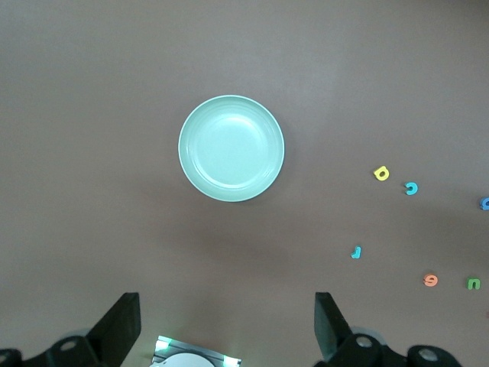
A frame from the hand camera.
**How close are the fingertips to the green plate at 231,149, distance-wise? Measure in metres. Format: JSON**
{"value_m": 0.427}

